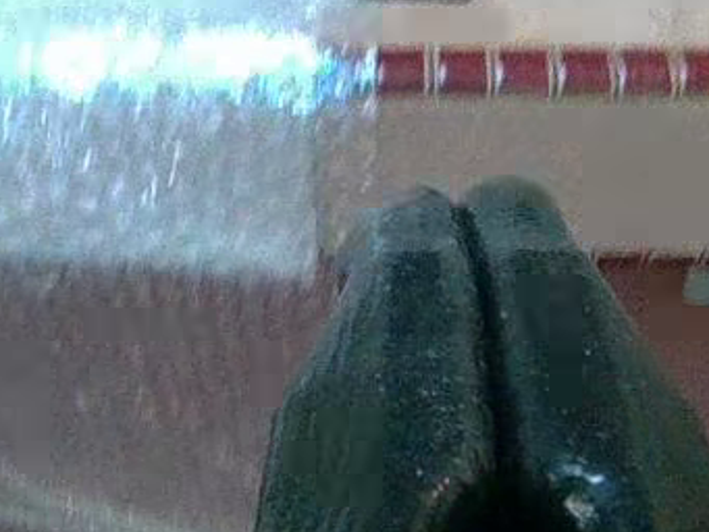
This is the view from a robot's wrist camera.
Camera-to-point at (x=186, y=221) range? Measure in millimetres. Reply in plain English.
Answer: The point at (x=186, y=221) lies at roughly 270mm from the camera.
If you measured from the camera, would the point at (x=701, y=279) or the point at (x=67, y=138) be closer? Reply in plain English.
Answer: Out of the point at (x=701, y=279) and the point at (x=67, y=138), closest to the camera is the point at (x=67, y=138).
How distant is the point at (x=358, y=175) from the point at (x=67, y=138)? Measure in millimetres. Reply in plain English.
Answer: Measured point to point, the point at (x=67, y=138) and the point at (x=358, y=175) are 92mm apart.
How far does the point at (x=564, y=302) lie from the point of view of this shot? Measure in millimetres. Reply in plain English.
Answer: The z-distance from the camera to the point at (x=564, y=302) is 70mm.
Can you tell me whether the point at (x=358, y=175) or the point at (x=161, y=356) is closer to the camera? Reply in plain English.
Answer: Weighing the point at (x=358, y=175) against the point at (x=161, y=356) for camera distance, the nearer is the point at (x=358, y=175).
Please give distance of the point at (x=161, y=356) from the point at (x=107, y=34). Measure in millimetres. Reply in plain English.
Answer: Straight-line distance, the point at (x=161, y=356) to the point at (x=107, y=34): 121mm.
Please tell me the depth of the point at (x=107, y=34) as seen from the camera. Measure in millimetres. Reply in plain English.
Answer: The camera is separated from the point at (x=107, y=34) by 255mm.
